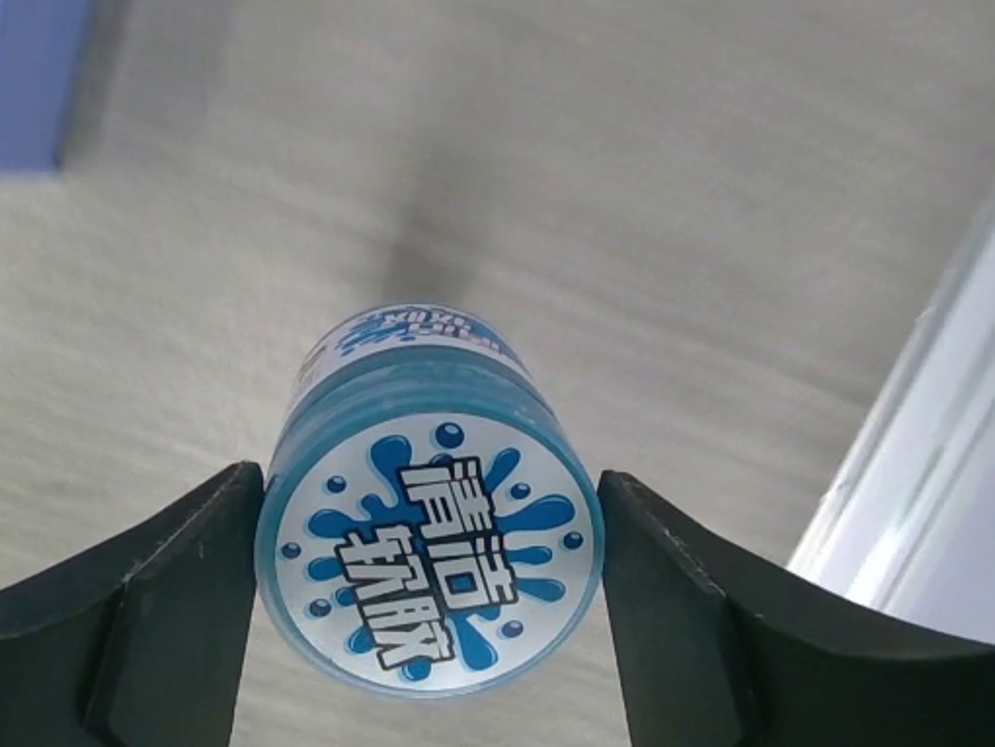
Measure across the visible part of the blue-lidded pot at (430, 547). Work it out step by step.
True size ≈ 7.9 cm
Edge pixels: (400, 695), (475, 319)
Apparent size = √((475 − 400)² + (695 − 319)²) = 383 px
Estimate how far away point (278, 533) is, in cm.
13.3
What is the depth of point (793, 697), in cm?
6.5
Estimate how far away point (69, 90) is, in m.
0.257
